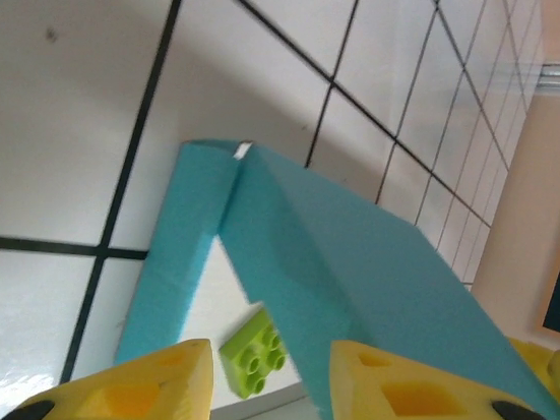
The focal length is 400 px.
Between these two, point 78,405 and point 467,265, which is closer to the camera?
point 78,405

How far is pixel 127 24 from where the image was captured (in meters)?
0.117

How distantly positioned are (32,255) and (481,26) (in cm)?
41.5

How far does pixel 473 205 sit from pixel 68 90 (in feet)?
1.760

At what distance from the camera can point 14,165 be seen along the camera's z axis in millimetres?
102

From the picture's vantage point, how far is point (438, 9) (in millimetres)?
292

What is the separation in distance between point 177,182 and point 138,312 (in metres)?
0.048

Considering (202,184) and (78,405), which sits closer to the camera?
(78,405)

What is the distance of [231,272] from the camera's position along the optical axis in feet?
0.594

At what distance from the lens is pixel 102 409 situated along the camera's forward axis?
67 millimetres

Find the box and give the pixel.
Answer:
(367, 260)

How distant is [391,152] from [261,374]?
0.582ft

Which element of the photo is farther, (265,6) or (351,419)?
(265,6)

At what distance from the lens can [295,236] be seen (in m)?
0.126

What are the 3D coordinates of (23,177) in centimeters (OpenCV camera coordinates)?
(-6.9, -0.9, 10.4)

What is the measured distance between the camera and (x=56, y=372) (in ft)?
0.410

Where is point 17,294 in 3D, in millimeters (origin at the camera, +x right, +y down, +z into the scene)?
(-74, 24, 110)

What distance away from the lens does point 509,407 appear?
0.063 metres
